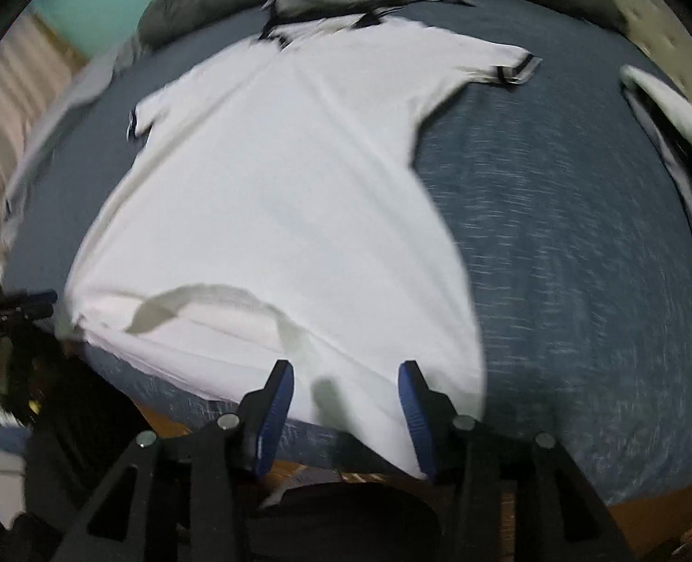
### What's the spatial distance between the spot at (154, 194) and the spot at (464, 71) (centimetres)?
42.4 cm

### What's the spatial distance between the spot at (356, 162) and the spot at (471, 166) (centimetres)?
10.1 cm

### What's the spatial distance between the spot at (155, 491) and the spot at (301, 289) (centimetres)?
15.8 cm

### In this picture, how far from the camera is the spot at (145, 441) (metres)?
0.059 m

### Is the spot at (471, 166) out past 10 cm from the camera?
yes

